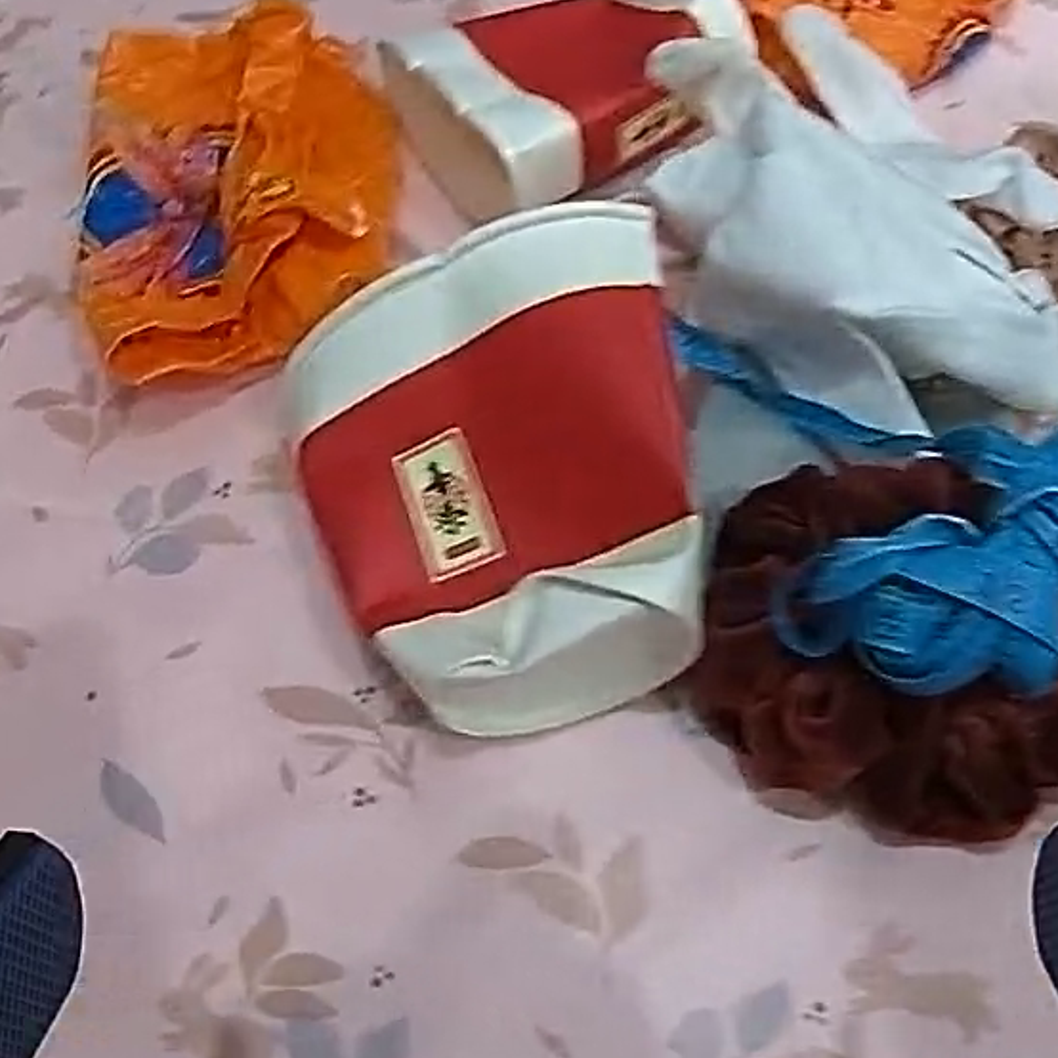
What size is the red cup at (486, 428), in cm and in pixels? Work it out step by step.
Real size ≈ 9.7 cm
Edges: (458, 238), (532, 733)
Size in pixels = √((532 - 458)² + (733 - 238)²) = 501 px
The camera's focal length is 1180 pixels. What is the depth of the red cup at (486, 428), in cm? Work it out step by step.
Distance from the camera = focal length · real size / size in pixels = 1180 · 9.7 / 501 = 22.8 cm
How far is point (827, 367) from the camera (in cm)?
24.4
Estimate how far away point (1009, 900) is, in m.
0.199
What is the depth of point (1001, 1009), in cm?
18.7
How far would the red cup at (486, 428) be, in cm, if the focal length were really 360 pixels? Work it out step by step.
Distance from the camera = focal length · real size / size in pixels = 360 · 9.7 / 501 = 7.0 cm
